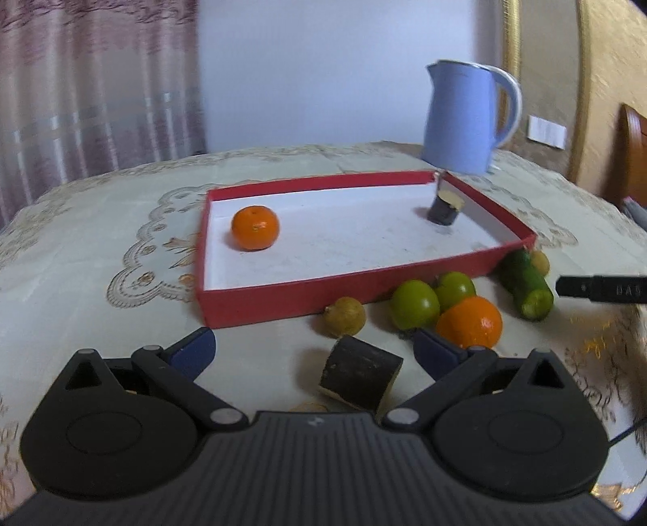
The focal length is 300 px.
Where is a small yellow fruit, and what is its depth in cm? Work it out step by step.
Pixel: (345, 323)
Opposite edges: (324, 325), (364, 309)
Size in the image = √((364 - 324)² + (325 - 309)²) = 43 px
Actual size ≈ 2.7 cm
Depth = focal length × actual size / size in the image = 300 × 2.7 / 43 = 18.8 cm
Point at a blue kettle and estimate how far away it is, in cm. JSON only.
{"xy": [465, 117], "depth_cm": 48.2}
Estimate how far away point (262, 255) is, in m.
0.265
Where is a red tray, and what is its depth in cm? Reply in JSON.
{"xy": [283, 300], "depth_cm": 18.9}
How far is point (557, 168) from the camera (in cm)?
83.9
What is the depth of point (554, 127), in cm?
76.7
